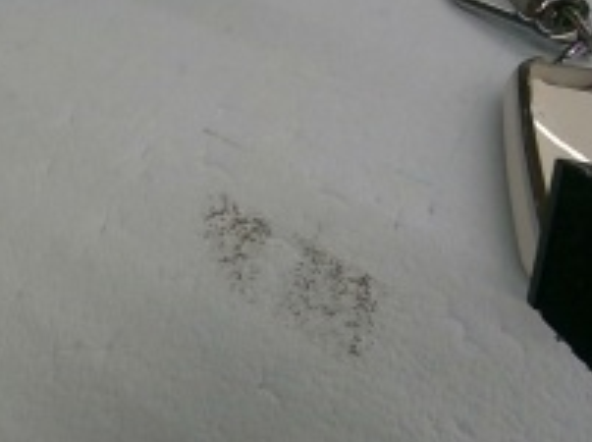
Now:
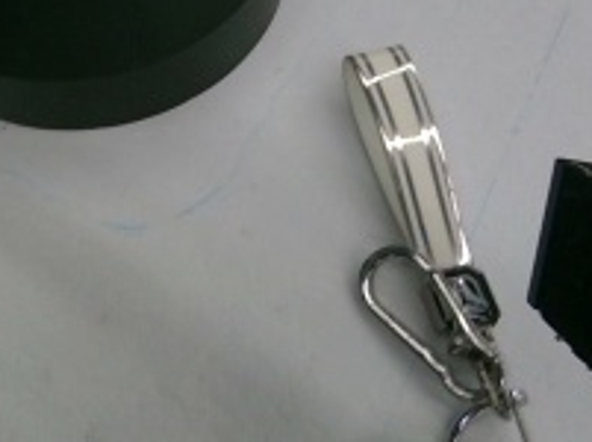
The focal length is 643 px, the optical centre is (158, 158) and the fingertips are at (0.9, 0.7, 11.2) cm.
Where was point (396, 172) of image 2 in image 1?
out of view
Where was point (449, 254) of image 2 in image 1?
out of view
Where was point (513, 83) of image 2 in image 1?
out of view
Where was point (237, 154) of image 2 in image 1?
out of view
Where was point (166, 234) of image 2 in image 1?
out of view
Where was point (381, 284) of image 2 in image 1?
out of view
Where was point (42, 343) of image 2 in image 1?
[176, 49]
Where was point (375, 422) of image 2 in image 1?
[478, 76]
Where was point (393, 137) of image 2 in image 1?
out of view
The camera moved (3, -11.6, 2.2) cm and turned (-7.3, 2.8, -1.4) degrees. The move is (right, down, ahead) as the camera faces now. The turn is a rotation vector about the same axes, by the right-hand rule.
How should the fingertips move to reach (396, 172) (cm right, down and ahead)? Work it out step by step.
Same point in image 1: out of view, so can't triangulate
Depth by eye ≈ 18.3 cm
Right of the camera = (x - centre x) · depth / focal length = (396 - 158) · 18.3 / 643 = 6.8 cm
Down from the camera = (y - centre y) · depth / focal length = (172 - 158) · 18.3 / 643 = 0.4 cm
Offset = (right, down, depth) - fingertips = (6.8, 0.4, 18.3) - (0.9, 0.7, 11.2) = (5.9, -0.3, 7.1) cm
Is that point where the fingertips would close? no
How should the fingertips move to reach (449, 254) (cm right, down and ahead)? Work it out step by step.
Same point in image 1: out of view, so can't triangulate
Depth by eye ≈ 17.9 cm
Right of the camera = (x - centre x) · depth / focal length = (449 - 158) · 17.9 / 643 = 8.1 cm
Down from the camera = (y - centre y) · depth / focal length = (254 - 158) · 17.9 / 643 = 2.7 cm
Offset = (right, down, depth) - fingertips = (8.1, 2.7, 17.9) - (0.9, 0.7, 11.2) = (7.2, 2.0, 6.7) cm
Is that point where the fingertips would close? no
